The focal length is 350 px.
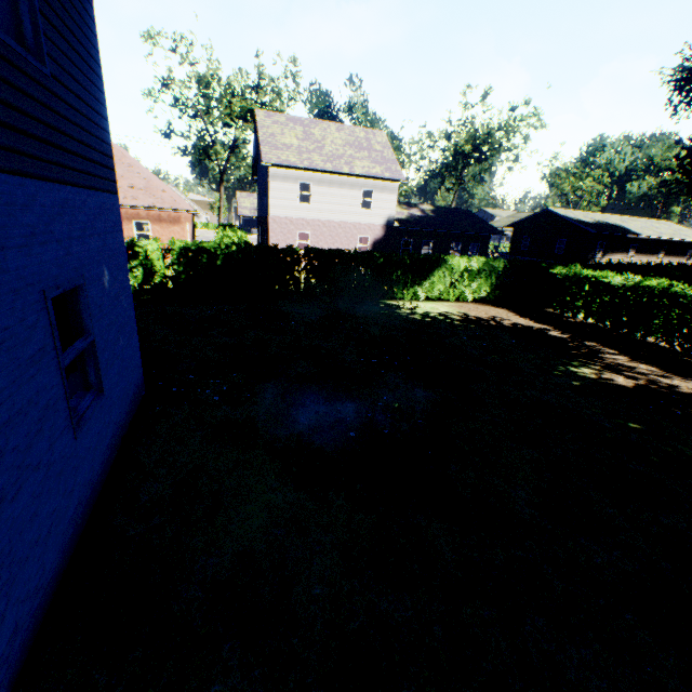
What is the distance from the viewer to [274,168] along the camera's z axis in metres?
24.6

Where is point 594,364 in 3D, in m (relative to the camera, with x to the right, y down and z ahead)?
(7.23, 0.55, 10.09)

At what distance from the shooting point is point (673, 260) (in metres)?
41.1

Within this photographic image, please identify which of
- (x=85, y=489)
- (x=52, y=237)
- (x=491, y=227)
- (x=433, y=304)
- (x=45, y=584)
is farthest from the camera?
(x=491, y=227)

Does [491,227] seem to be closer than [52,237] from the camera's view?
No

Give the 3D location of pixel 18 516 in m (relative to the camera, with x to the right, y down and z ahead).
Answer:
(-2.51, 1.31, 2.66)

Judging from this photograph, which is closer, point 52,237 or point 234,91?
point 52,237

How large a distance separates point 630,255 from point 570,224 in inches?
410

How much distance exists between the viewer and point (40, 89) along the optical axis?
3.25m

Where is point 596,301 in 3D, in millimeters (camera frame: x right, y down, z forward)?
(10207, -1830, 14109)

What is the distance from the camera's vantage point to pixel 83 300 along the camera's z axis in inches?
160

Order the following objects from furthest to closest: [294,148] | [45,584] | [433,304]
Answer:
[294,148] > [433,304] > [45,584]

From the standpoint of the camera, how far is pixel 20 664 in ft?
8.52

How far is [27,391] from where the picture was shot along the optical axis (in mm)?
2838

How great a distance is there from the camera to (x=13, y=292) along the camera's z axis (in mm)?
2705

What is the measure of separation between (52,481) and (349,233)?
27.0m

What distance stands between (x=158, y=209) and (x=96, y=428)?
23.5 meters

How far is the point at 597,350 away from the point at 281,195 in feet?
72.6

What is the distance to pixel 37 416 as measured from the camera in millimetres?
2965

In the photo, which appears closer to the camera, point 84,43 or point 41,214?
point 41,214

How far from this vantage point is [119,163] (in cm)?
2422

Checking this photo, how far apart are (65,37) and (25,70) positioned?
136 centimetres

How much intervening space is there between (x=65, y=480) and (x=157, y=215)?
80.5 feet
